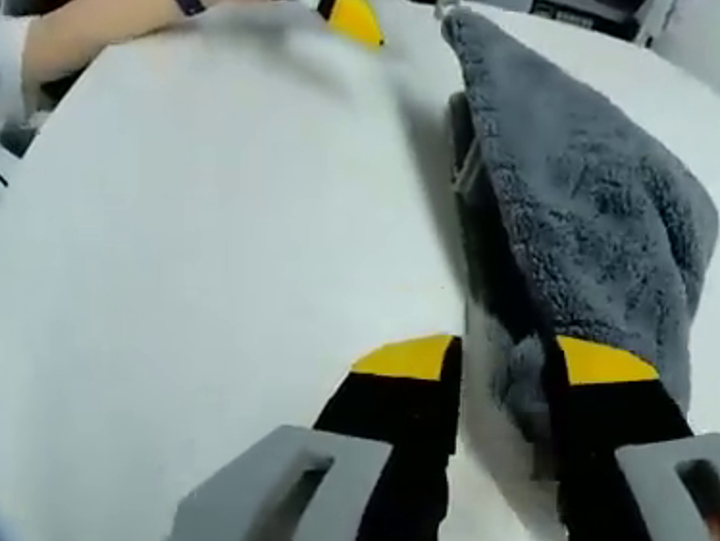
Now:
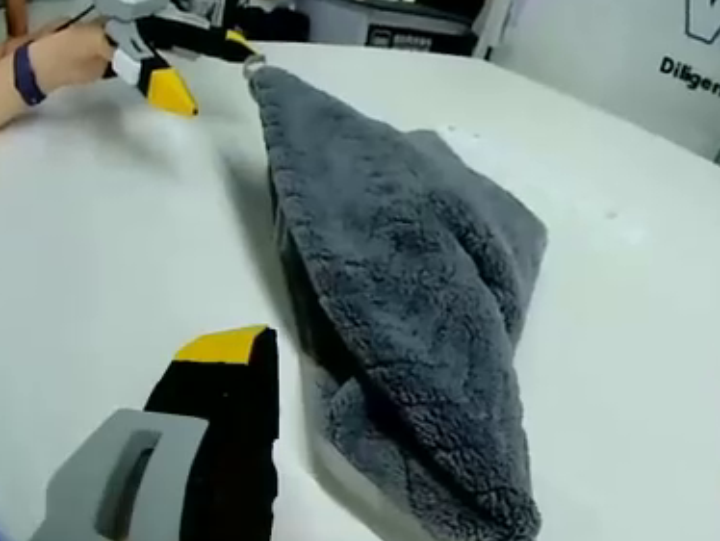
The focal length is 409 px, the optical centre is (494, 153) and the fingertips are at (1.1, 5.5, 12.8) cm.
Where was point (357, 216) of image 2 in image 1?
[561, 170]
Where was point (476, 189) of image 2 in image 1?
[676, 166]
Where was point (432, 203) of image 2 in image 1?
[642, 169]
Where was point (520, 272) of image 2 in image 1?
[702, 260]
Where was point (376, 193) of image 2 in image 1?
[582, 151]
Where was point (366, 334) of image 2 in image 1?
[565, 290]
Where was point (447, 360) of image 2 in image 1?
[639, 332]
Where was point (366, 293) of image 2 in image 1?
[567, 249]
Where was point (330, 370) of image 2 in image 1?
[504, 324]
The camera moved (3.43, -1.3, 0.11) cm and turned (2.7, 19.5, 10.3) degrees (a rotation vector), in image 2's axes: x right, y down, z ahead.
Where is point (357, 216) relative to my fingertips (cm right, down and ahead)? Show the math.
In image 1: (561, 170)
Lens distortion: too large to triangulate
Depth: about 18.2 cm
Right of the camera: about -6.4 cm
Down from the camera: about 2.9 cm
Offset = (right, down, depth) - fingertips = (-6.4, 2.9, 18.2) - (1.1, 5.5, 12.8) = (-7.5, -2.6, 5.4) cm
Between the fingers? no
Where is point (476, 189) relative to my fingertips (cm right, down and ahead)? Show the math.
In image 1: (676, 166)
Lens distortion: too large to triangulate
Depth: about 22.3 cm
Right of the camera = (x - centre x) * depth / focal length = (476 - 494) * 22.3 / 409 = -1.0 cm
Down from the camera = (y - centre y) * depth / focal length = (189 - 153) * 22.3 / 409 = 2.0 cm
Offset = (right, down, depth) - fingertips = (-1.0, 2.0, 22.3) - (1.1, 5.5, 12.8) = (-2.1, -3.5, 9.5) cm
Between the fingers? no
